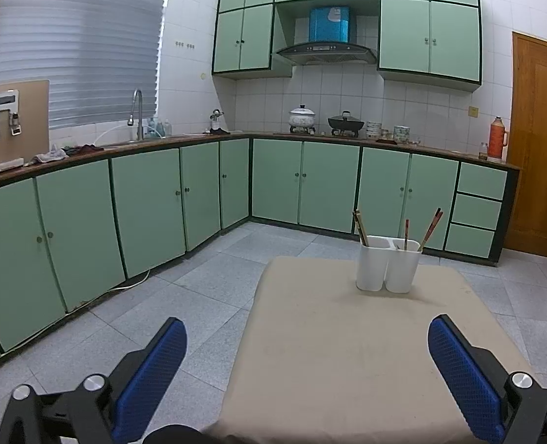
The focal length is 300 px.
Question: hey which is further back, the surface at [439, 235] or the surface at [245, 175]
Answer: The surface at [245, 175].

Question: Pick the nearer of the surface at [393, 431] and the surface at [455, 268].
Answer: The surface at [393, 431].

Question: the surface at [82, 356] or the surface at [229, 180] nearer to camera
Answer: The surface at [82, 356].

